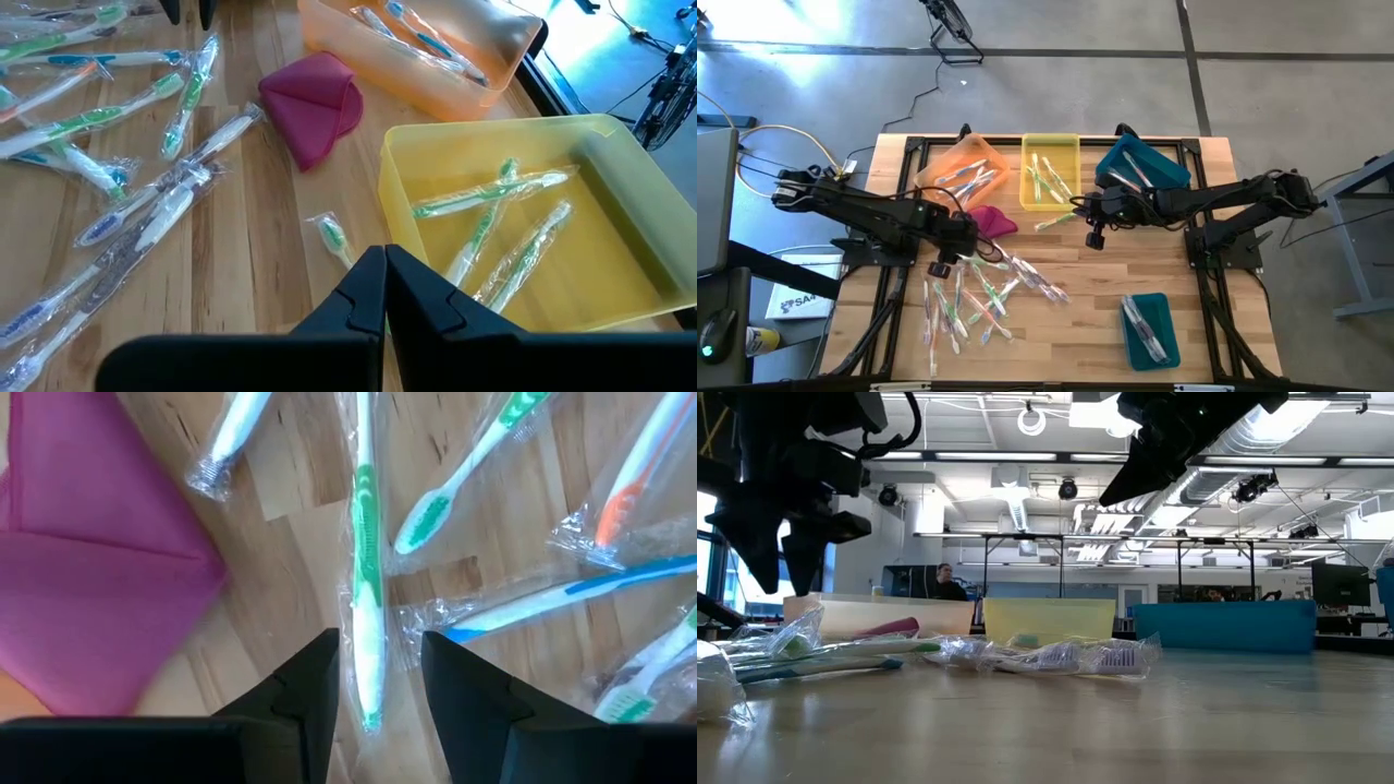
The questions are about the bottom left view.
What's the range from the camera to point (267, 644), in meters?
approx. 0.164 m
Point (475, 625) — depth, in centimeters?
approx. 15.7 cm
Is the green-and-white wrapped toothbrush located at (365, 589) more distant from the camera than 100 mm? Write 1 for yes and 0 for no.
1
